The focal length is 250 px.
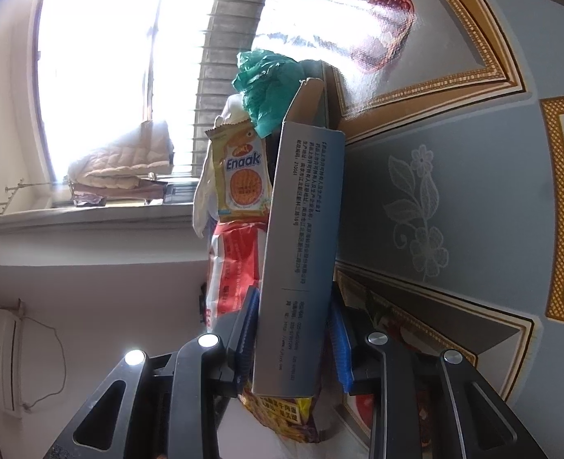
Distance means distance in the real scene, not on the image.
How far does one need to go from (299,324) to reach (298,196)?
0.054m

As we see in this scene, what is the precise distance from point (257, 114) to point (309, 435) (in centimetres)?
29.9

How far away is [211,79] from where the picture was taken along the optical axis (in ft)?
6.004

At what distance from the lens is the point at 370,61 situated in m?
0.128

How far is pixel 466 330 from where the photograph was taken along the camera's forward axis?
0.081 meters

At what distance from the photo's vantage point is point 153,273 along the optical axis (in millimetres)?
1267

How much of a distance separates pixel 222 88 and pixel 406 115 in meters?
2.239

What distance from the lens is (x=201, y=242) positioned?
1409 mm

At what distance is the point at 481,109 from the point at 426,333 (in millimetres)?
108

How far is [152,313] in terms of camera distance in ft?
4.563

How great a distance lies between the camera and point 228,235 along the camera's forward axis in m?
0.256

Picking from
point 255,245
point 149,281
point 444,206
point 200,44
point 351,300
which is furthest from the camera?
point 200,44

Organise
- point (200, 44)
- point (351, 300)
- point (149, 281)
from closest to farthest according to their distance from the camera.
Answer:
point (351, 300)
point (149, 281)
point (200, 44)

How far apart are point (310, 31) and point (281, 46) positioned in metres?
0.088

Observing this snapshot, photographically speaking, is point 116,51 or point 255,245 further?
point 116,51

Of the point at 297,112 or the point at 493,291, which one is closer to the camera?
the point at 493,291

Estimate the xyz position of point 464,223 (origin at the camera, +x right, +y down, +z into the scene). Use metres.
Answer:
(0.076, -0.003, 0.086)

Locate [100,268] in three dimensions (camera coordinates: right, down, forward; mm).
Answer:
(-1021, 215, 1123)

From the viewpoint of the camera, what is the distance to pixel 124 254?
3.977 feet

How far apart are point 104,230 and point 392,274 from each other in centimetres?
161.4

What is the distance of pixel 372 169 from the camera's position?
0.141 metres

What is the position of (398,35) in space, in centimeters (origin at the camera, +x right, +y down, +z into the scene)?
(6.6, -11.4, 10.2)

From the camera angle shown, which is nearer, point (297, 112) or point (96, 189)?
point (297, 112)
